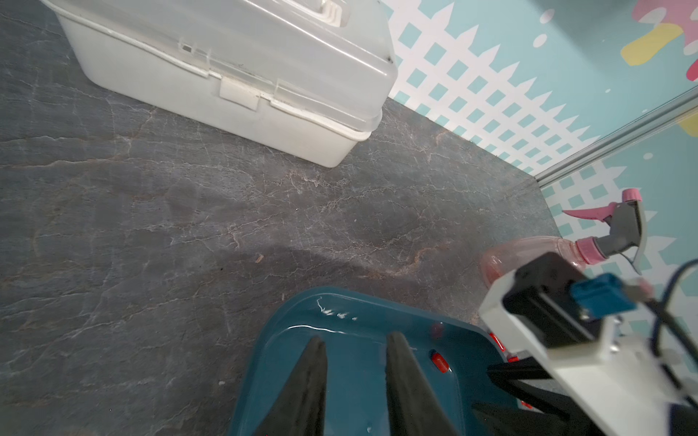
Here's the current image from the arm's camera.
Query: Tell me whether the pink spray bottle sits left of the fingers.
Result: Nope
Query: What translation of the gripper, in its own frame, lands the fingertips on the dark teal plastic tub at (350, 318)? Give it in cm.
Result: Left 0.1 cm / down 9.3 cm / forward 9.4 cm
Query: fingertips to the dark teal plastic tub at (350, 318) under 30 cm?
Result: Yep
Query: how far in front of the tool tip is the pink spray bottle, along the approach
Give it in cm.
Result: 18.4 cm
